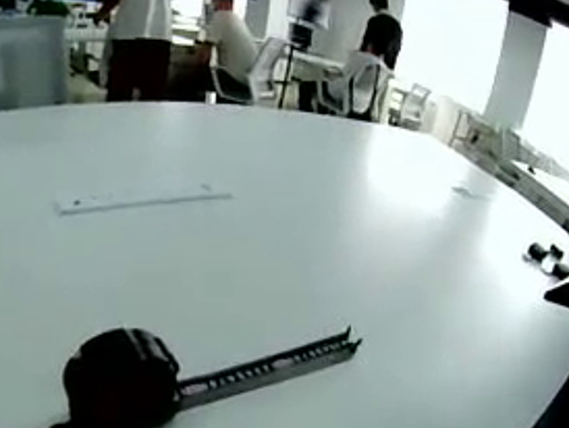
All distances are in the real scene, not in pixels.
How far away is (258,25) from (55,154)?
5746mm

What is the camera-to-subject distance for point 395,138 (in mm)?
1692

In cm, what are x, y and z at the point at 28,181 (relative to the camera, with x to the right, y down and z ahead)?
(-40.0, -6.8, 62.4)

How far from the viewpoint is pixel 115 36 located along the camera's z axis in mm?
3020

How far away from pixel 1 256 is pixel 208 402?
0.31 metres

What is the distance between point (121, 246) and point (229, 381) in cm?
24.5

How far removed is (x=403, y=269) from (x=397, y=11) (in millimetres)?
6456

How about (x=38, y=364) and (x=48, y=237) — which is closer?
(x=38, y=364)

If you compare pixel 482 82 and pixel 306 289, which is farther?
pixel 482 82

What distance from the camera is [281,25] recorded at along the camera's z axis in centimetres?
593.8

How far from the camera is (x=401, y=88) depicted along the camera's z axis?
237.82 inches

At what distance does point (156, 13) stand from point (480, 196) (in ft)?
8.72

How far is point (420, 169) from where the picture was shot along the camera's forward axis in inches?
54.34

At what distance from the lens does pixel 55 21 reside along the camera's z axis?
106.1cm

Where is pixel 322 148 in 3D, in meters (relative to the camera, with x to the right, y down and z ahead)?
(0.110, -0.179, 1.201)

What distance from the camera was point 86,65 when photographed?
3.98m

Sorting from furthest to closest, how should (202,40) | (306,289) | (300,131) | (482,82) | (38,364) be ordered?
1. (482,82)
2. (202,40)
3. (300,131)
4. (306,289)
5. (38,364)

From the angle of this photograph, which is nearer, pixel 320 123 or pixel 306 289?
pixel 306 289

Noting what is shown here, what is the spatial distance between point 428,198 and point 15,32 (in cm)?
116.6

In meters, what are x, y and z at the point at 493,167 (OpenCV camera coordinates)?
(2.499, -0.674, 4.826)

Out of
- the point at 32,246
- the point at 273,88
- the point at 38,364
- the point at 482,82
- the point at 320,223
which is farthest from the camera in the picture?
the point at 482,82

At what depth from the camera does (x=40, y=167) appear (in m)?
0.68

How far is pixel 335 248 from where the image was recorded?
689 mm
